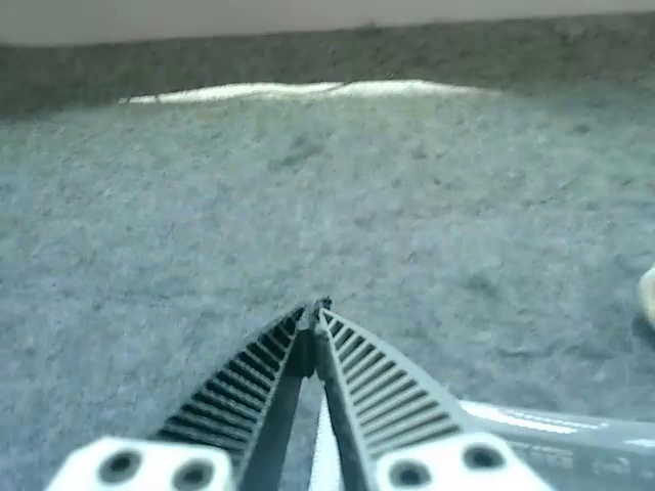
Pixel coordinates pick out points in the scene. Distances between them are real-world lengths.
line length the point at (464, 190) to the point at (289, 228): 0.102 m
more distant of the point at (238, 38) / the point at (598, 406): the point at (238, 38)
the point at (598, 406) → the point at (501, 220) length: 0.102 m
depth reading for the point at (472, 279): 0.223 m
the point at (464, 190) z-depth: 0.263 m
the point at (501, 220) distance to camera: 0.246 m
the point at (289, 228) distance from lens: 0.258 m
